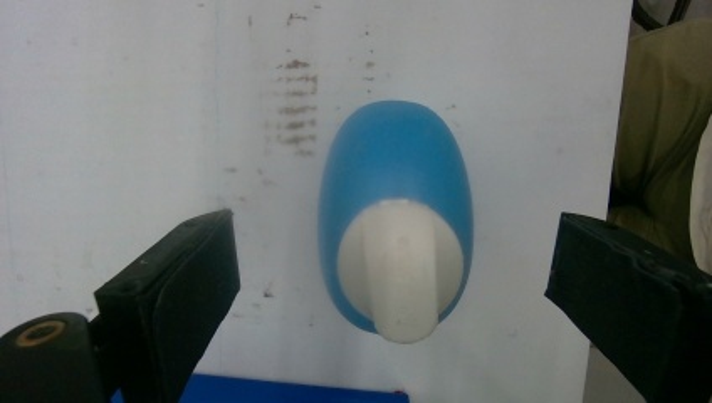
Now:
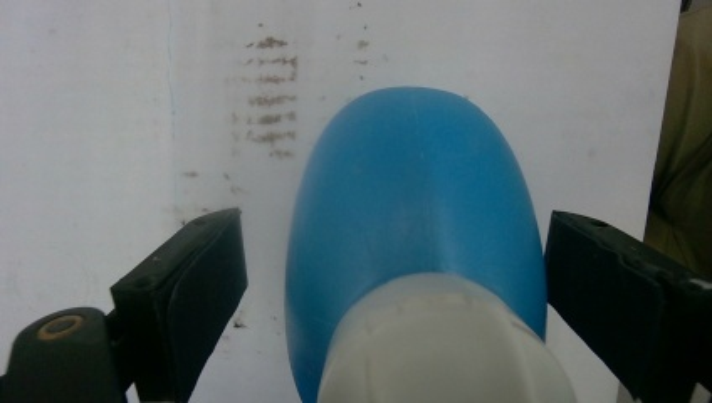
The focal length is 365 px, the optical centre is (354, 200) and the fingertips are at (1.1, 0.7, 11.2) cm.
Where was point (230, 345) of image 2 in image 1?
[261, 311]
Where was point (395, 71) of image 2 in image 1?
[396, 86]
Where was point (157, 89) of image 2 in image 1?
[205, 102]
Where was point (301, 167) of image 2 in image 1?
[321, 163]
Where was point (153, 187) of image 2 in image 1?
[201, 180]
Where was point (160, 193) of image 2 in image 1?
[206, 186]
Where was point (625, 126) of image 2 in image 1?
[586, 128]
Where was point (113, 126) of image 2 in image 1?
[170, 132]
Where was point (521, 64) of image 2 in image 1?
[497, 79]
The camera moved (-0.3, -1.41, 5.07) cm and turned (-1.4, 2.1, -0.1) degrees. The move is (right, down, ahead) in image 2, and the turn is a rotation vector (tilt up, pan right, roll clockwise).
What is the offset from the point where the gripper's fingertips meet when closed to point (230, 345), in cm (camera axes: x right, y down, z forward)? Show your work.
In image 1: (261, 311)
Lens distortion: small
With the camera's turn undone = (261, 311) rotated by (1.4, -2.1, 0.1) degrees = (247, 302)
Shift in y = 302 - 345 = -43 px
Pixels from centre = 302 - 200 = 102 px
Depth = (focal length × move down - pixels from centre × move ahead) / shift = (365 × (-1.41) - 102 × 5.07) / (-43) = (-514.65 - 517.14) / (-43) = -1031.79 / (-43) = 24.0 cm
Right of the camera = (x - centre x) × depth / focal length = (230 - 354) × 24.0 / 365 = -8.2 cm
Down from the camera = (y - centre y) × depth / focal length = (345 - 200) × 24.0 / 365 = 9.5 cm
Offset = (right, down, depth) - fingertips = (-8.2, 9.5, 24.0) - (1.1, 0.7, 11.2) = (-9.3, 8.8, 12.8) cm
Between the fingers? no
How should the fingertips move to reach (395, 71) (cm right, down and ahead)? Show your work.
In image 1: (396, 86)
Lens distortion: small
With the camera's turn undone = (396, 86) rotated by (1.4, -2.1, 0.1) degrees = (383, 77)
Shift in x = 383 - 395 = -12 px
Pixels from centre = 383 - 354 = 29 px
Depth = (focal length × move right - pixels from centre × move ahead) / shift = (365 × (-0.3) - 29 × 5.07) / (-12) = (-109.5 - 147.03) / (-12) = -256.53 / (-12) = 21.4 cm
Right of the camera = (x - centre x) × depth / focal length = (395 - 354) × 21.4 / 365 = 2.4 cm
Down from the camera = (y - centre y) × depth / focal length = (71 - 200) × 21.4 / 365 = -7.6 cm
Offset = (right, down, depth) - fingertips = (2.4, -7.6, 21.4) - (1.1, 0.7, 11.2) = (1.3, -8.3, 10.2) cm
Between the fingers? no
